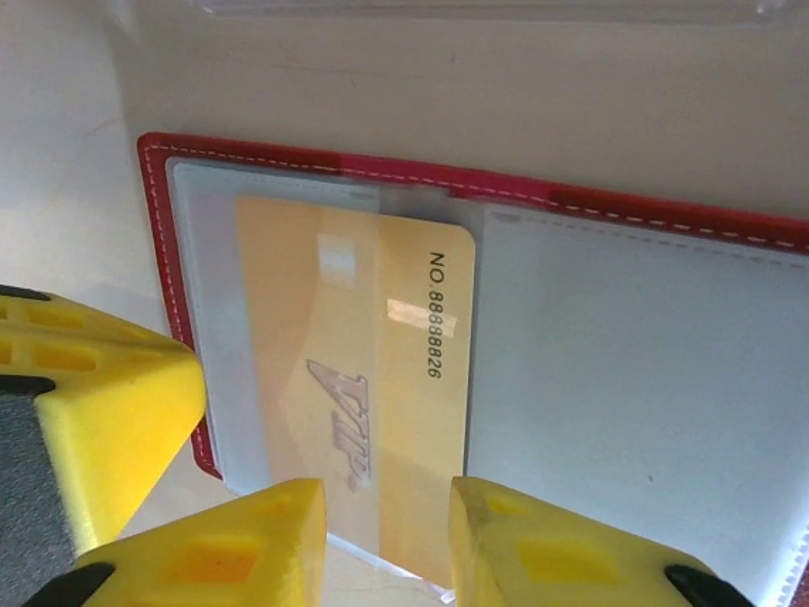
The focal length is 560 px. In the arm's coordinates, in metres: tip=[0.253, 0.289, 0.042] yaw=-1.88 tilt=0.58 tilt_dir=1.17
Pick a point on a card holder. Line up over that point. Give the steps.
Card holder: pixel (166, 251)
Going straight down, the gripper lands at: (460, 425)
Offset right in the image ≈ -0.088 m
Offset up in the image ≈ 0.022 m
Image right, in the arm's axes = (cos(yaw), sin(yaw)) = (cos(-1.88), sin(-1.88)) = (-0.304, -0.953)
Image up, in the arm's axes = (-sin(yaw), cos(yaw)) = (0.953, -0.304)
Move = offset right · image right + offset up · image up = -0.088 · (-0.304, -0.953) + 0.022 · (0.953, -0.304) = (0.048, 0.077) m
Goal = tip + move = (0.253, 0.289) + (0.048, 0.077) = (0.301, 0.366) m
Distance to move = √(0.048² + 0.077²) = 0.091 m
Lined up before moving (within 0.02 m)? 0.091 ≥ 0.02, so no
